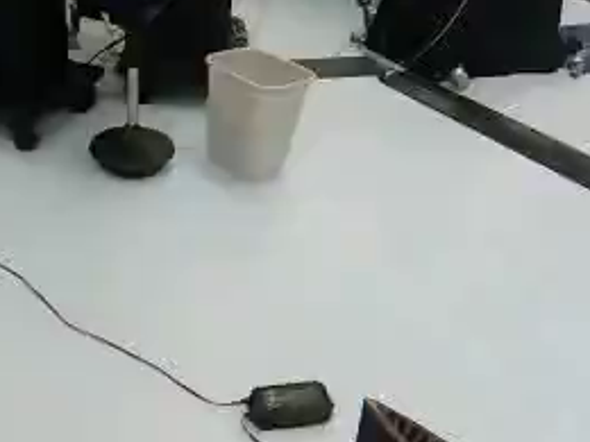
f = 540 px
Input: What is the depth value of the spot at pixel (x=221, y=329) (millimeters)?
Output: 1402 millimeters
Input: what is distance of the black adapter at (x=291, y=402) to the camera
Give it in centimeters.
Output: 118.1 centimeters
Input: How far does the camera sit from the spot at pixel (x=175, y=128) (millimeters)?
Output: 2339 millimeters
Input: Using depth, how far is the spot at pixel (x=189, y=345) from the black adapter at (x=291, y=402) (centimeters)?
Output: 30.4 centimeters
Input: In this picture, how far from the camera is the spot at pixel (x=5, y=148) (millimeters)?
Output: 1963 millimeters
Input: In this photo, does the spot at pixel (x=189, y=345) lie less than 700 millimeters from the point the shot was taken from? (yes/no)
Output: no
